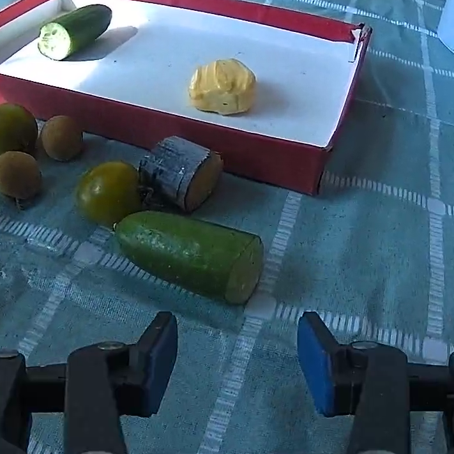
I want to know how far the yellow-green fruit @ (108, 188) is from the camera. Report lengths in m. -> 0.233 meters.
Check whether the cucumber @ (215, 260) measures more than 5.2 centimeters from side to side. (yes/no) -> No.
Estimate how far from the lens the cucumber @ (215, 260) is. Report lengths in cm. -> 20.4 centimeters.
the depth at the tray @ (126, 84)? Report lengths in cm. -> 34.5 centimeters.
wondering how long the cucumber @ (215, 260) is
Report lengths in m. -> 0.070 meters.
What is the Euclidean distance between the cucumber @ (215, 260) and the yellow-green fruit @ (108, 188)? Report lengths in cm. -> 7.0 centimeters.
